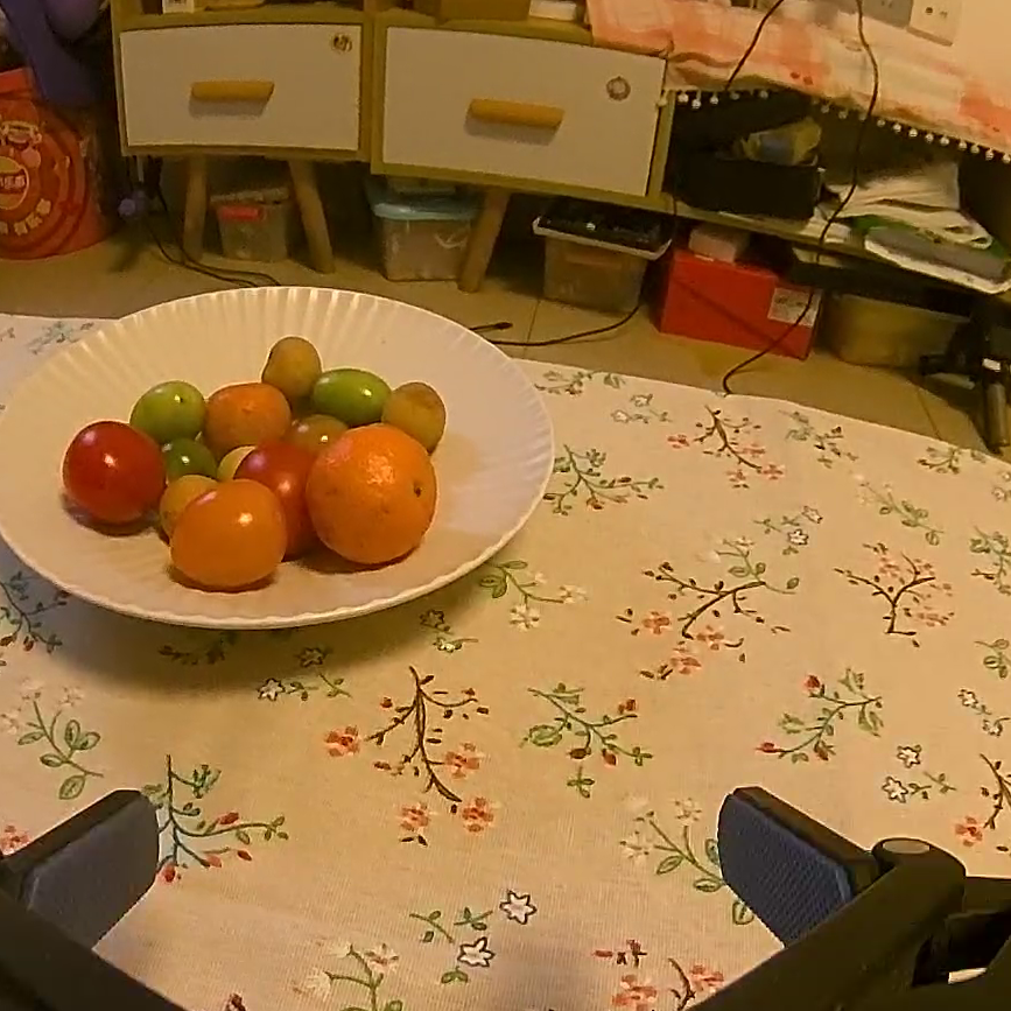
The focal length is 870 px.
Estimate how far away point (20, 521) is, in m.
0.260
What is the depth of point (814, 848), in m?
0.098
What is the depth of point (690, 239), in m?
1.075
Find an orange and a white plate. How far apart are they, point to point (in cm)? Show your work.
Orange: pixel (370, 483), depth ≈ 25.7 cm
White plate: pixel (208, 341), depth ≈ 35.8 cm
Difference across the image ≈ 11.1 cm
Depth difference = 35.8 - 25.7 = 10.1 cm
Straight-line distance = √(difference across the image² + depth difference²) = √(11.1² + 10.1²) = 15.0 cm
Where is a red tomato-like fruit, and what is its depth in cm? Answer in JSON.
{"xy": [110, 468], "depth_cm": 26.6}
